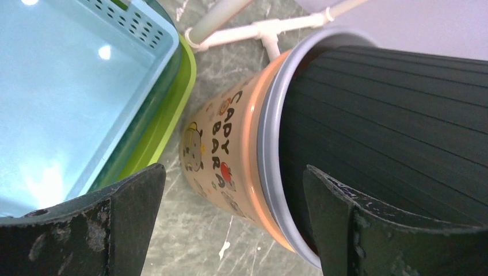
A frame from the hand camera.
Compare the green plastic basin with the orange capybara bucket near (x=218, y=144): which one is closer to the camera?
orange capybara bucket
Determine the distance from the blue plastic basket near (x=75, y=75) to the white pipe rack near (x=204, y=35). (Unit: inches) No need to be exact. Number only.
7
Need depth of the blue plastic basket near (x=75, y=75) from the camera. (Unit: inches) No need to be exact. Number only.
12
